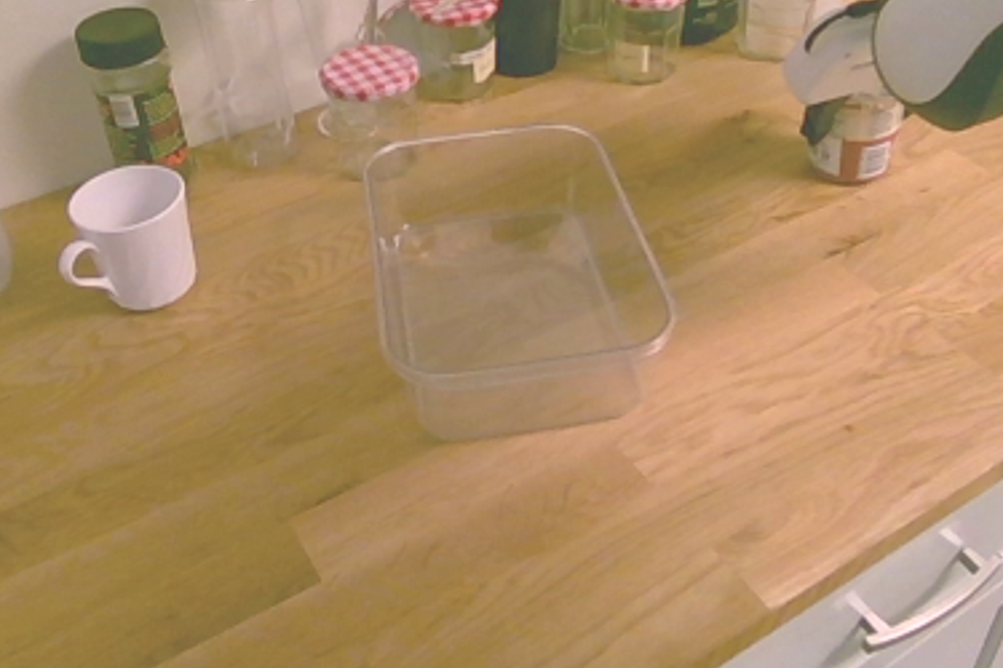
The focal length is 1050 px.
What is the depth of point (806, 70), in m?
0.742
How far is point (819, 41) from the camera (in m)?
0.715
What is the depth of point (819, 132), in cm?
83.7
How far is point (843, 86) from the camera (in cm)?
75.7
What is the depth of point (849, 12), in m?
0.694
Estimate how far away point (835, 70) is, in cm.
72.9
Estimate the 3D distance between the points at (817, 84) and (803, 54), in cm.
2.3
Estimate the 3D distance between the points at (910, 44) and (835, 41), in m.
0.148
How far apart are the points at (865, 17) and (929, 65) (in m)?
0.157
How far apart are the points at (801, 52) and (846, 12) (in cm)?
5.4
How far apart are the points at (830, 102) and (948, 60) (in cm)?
24.4
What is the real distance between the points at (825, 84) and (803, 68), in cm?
1.9
